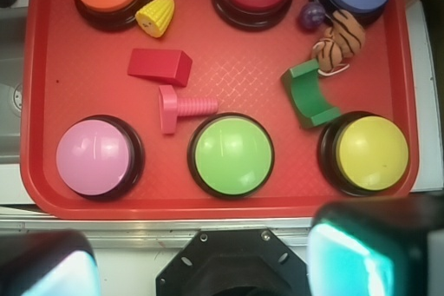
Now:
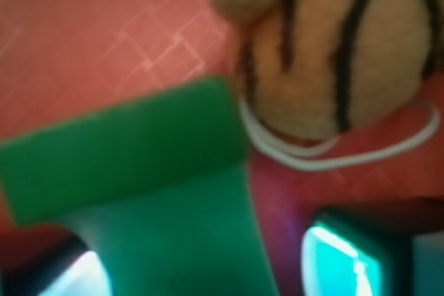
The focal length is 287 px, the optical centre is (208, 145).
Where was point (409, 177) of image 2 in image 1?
[350, 82]
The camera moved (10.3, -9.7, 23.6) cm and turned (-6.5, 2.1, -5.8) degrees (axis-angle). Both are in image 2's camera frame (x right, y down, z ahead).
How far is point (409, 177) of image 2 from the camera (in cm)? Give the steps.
In image 1: (350, 82)
Lens distortion: too large to triangulate
Depth by eye ≈ 6.9 cm
